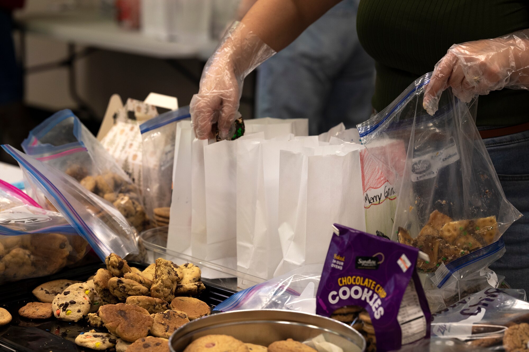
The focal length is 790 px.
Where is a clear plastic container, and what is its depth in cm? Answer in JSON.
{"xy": [206, 267], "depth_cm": 139.3}
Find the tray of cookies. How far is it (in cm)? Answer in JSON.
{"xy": [267, 334], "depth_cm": 101.9}
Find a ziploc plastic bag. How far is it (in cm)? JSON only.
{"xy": [438, 177], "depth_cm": 122.7}
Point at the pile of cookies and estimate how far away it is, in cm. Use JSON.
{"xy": [123, 304], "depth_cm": 113.0}
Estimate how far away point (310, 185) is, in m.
1.258
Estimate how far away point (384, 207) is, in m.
1.281
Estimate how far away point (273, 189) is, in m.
1.340
